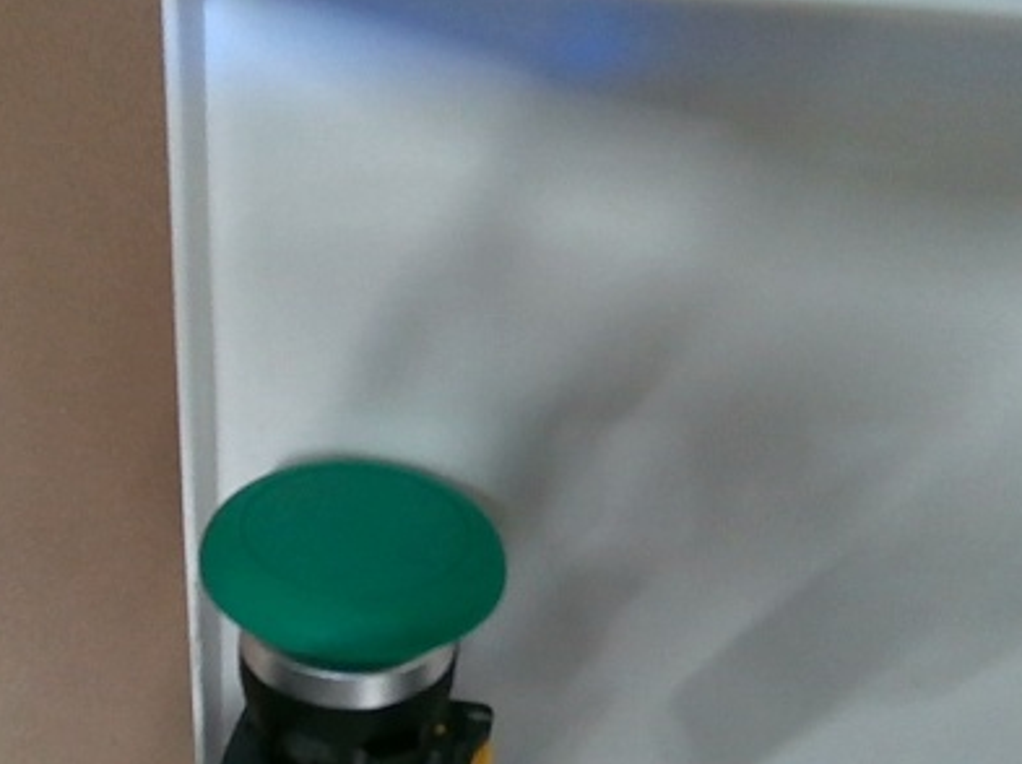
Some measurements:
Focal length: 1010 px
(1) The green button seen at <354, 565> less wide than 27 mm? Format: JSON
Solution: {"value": false}
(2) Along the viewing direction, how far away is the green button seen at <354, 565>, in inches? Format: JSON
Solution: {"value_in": 6.4}
